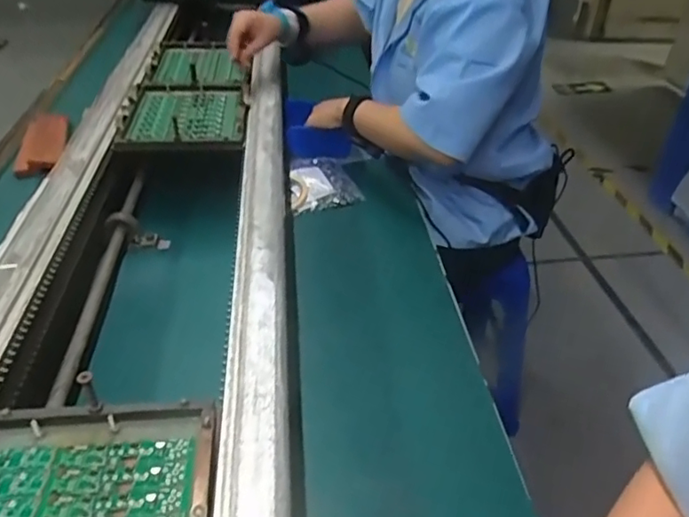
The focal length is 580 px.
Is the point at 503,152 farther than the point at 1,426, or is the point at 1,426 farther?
the point at 503,152

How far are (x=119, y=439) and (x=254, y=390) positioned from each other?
0.341 ft

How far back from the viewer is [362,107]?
870 mm

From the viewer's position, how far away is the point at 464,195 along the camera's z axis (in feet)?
3.17

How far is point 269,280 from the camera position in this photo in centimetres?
56.4

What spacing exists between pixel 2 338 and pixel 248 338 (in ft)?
0.69

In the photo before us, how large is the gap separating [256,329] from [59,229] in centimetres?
27.8

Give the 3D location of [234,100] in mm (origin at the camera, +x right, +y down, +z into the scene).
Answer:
(-172, -248, 913)

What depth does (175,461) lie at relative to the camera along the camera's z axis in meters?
0.41

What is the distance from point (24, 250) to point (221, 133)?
0.34 m

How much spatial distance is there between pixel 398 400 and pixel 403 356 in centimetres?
5.8

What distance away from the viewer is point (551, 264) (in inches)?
69.08

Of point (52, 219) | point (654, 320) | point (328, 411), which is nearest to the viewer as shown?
point (328, 411)

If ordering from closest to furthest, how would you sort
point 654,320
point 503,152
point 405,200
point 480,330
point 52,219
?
1. point 52,219
2. point 503,152
3. point 405,200
4. point 480,330
5. point 654,320

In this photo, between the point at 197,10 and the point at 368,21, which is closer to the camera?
the point at 368,21

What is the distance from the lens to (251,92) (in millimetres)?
938

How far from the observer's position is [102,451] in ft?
1.38

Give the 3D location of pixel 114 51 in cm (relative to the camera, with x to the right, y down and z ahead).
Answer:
(-45.7, -41.3, 115.7)

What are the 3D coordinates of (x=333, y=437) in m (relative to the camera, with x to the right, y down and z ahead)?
(-0.011, 0.175, 0.568)

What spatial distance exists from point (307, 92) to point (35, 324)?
79.1cm

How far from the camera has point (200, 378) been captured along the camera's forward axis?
769mm

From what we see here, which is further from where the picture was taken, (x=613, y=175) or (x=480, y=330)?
(x=613, y=175)

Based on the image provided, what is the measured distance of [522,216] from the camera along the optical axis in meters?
0.99
